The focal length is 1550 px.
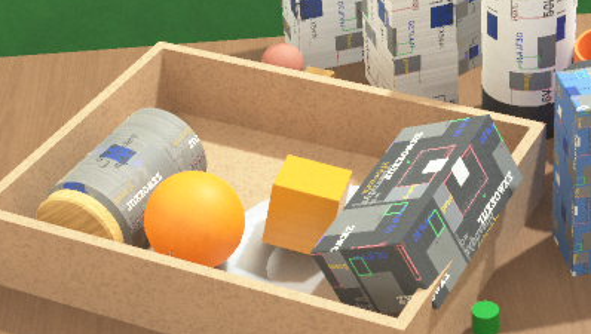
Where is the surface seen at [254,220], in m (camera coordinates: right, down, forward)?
(-0.036, 0.047, 1.361)

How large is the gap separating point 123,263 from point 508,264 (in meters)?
0.324

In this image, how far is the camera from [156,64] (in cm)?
150.6

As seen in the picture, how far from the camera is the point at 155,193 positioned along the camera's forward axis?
128.0 centimetres

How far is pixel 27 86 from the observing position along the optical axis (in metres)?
1.614

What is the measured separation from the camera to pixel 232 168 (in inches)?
57.43

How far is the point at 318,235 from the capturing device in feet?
4.278

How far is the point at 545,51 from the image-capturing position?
140.9 centimetres

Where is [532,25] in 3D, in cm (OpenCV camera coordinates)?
(21.4, -12.8, 139.2)

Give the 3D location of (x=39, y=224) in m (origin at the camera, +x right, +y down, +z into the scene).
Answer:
(-0.209, 0.047, 1.284)

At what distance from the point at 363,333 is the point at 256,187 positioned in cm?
30.0

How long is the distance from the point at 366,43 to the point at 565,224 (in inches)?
13.66

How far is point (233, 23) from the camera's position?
6.293 ft

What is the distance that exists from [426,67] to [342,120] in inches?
3.94

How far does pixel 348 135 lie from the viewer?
1.457 meters

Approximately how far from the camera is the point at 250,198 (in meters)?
1.417
